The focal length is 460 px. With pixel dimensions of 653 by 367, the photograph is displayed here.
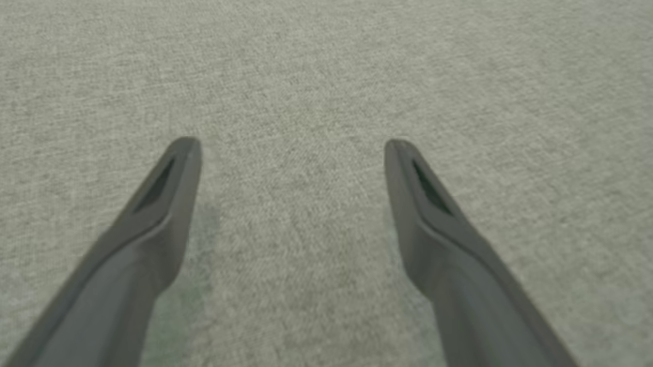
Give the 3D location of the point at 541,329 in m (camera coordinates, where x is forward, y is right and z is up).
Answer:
(0.069, 0.030, -0.020)

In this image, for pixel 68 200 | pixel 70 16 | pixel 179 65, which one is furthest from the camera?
pixel 70 16

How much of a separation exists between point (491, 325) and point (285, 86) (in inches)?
4.12

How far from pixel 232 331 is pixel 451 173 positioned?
73 millimetres

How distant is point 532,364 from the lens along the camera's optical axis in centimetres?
6.5

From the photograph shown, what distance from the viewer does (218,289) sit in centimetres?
10.0

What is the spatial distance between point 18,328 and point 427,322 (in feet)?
0.27

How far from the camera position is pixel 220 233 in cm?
10.9

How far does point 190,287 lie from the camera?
9.9 centimetres

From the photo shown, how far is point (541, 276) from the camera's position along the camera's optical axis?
0.367 feet

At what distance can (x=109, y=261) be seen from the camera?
0.229 ft

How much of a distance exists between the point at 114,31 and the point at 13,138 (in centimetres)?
7.1

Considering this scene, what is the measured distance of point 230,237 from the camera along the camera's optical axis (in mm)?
109

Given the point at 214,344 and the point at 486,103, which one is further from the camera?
the point at 486,103

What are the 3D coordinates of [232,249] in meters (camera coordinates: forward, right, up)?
(0.107, -0.022, -0.015)

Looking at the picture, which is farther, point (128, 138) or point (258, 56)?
point (258, 56)

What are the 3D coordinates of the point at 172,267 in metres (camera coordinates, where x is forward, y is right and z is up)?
(0.083, -0.028, -0.015)

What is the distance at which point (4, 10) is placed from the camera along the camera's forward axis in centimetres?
18.8

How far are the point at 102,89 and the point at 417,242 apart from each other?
11.5 cm

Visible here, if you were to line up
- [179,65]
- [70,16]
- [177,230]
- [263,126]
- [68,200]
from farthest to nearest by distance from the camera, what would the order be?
[70,16]
[179,65]
[263,126]
[68,200]
[177,230]

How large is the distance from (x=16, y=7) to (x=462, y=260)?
8.81 inches

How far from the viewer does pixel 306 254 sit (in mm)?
108

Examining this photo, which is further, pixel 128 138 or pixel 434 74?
pixel 434 74
